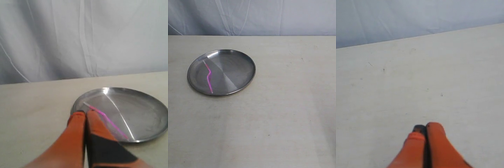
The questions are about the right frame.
> The spot at column 502, row 12 vs the spot at column 422, row 87: how much deeper into the scene is the first? Tell me briefly.
Around 8.4 inches deeper.
> How far do you reckon the spot at column 422, row 87 is from the spot at column 356, row 41? Tell me briefly.
My estimate is 13.9 inches.
> the spot at column 356, row 41 further from lens than the spot at column 436, row 108
(Y/N)
Y
> the spot at column 483, row 119 further than 10 inches from cam
(Y/N)
Y
